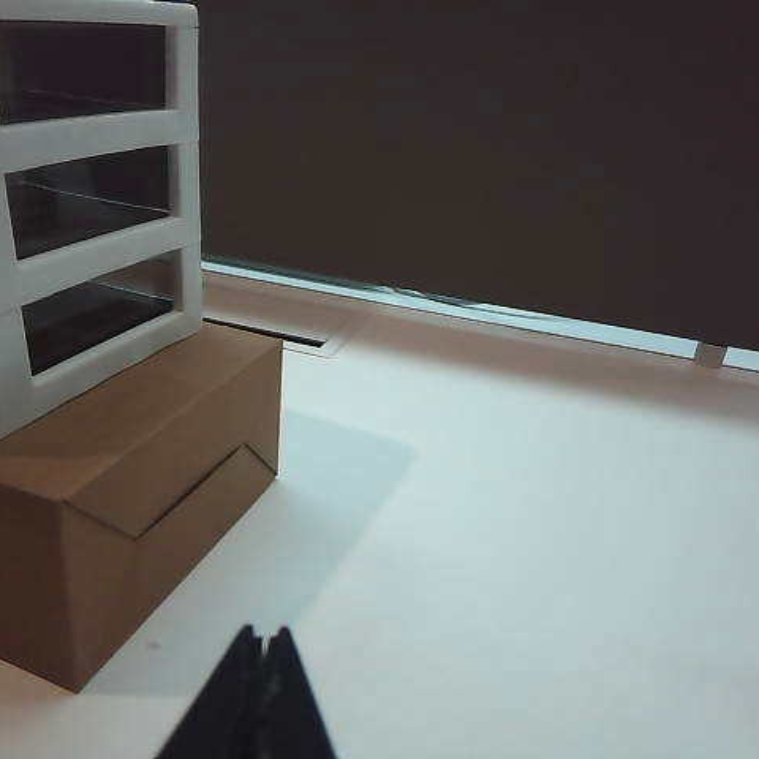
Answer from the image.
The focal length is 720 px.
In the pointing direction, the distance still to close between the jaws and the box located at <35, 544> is 128 mm.
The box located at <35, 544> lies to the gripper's left.
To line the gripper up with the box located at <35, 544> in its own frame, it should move 103 mm to the left and 108 mm down.
